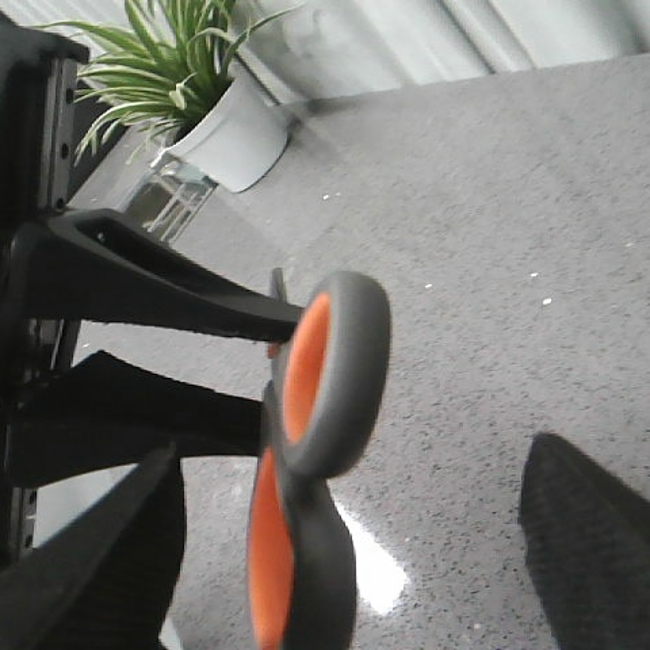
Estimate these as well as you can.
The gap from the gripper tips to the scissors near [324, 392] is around 0.019 meters.
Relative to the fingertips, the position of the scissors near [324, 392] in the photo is higher.
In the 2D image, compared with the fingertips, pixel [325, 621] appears lower.
